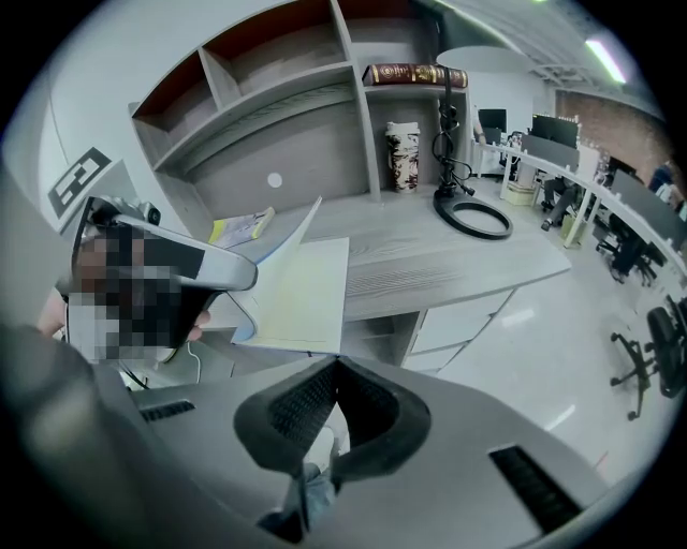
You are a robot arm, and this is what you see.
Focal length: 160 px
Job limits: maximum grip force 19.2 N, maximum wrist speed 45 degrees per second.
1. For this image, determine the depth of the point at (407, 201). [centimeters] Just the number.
37.7
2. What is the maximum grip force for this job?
19.2 N
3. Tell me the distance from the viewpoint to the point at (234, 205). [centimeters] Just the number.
51.0
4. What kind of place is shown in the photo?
It is an office with desks, monitors and rolling chairs.
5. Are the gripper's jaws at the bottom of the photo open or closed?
Partly open, with tips together
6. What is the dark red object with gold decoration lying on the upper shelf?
A thick book
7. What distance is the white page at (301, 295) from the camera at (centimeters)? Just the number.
22.0
